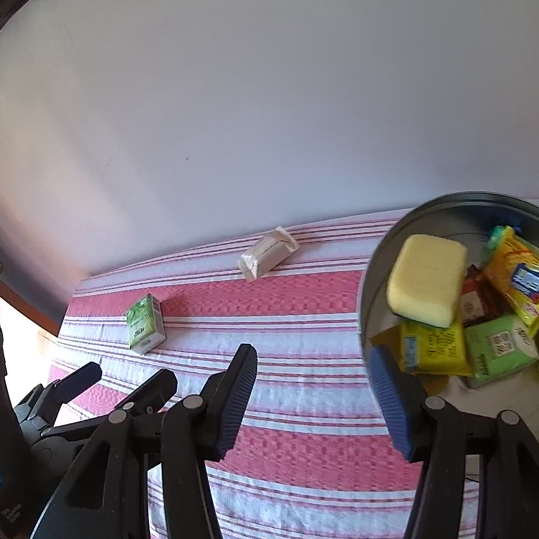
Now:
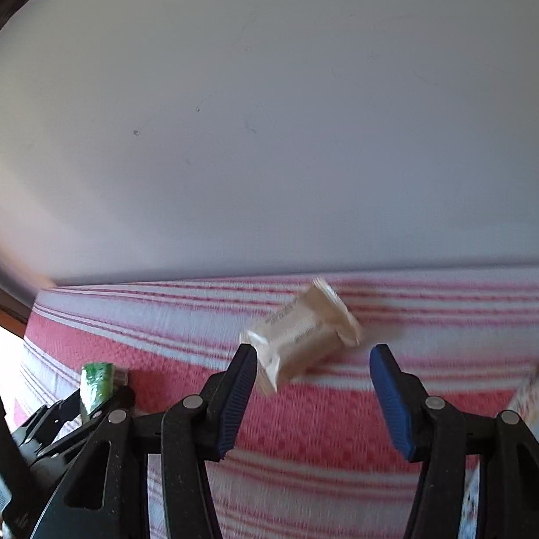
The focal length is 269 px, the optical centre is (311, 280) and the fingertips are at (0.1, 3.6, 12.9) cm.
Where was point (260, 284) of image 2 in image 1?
[249, 237]
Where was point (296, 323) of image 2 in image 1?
[265, 244]
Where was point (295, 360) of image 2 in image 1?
[265, 260]
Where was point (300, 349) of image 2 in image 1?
[267, 254]
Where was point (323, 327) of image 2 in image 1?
[278, 243]
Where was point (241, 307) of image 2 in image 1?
[238, 249]
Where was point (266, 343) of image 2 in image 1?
[251, 257]
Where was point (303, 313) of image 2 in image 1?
[268, 239]
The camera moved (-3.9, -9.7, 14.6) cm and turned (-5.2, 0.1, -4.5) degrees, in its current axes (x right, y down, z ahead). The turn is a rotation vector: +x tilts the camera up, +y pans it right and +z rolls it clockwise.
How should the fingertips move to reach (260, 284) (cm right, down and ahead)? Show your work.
Match in image 1: (249, 237)
Lens distortion: small
Corrected for the turn = (249, 237) rotated by (5.2, -0.1, 4.5) degrees = (252, 207)
Shift in y = 207 − 284 = -77 px
Pixels from centre = 207 − 280 = -73 px
Depth = (focal length × move down − pixels from centre × move ahead) / shift = (269 × (-9.7) − (-73) × 14.6) / (-77) = (-2609.3 − (-1065.8)) / (-77) = -1543.5 / (-77) = 20.0 cm
Right of the camera = (x − centre x) × depth / focal length = (260 − 311) × 20.0 / 269 = -3.8 cm
Down from the camera = (y − centre y) × depth / focal length = (284 − 280) × 20.0 / 269 = 0.3 cm
Offset = (right, down, depth) − fingertips = (-3.8, 0.3, 20.0) − (0.1, 3.6, 12.9) = (-3.9, -3.3, 7.1) cm
Between the fingers? no
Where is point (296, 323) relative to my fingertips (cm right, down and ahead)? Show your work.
Match in image 1: (265, 244)
Lens distortion: small
Corrected for the turn = (265, 244) rotated by (5.2, -0.1, 4.5) degrees = (268, 215)
Shift in y = 215 − 323 = -108 px
Pixels from centre = 215 − 280 = -65 px
Depth = (focal length × move down − pixels from centre × move ahead) / shift = (269 × (-9.7) − (-65) × 14.6) / (-108) = (-2609.3 − (-949)) / (-108) = -1660.3 / (-108) = 15.4 cm
Right of the camera = (x − centre x) × depth / focal length = (296 − 311) × 15.4 / 269 = -0.9 cm
Down from the camera = (y − centre y) × depth / focal length = (323 − 280) × 15.4 / 269 = 2.5 cm
Offset = (right, down, depth) − fingertips = (-0.9, 2.5, 15.4) − (0.1, 3.6, 12.9) = (-1.0, -1.1, 2.5) cm
Between the fingers? no
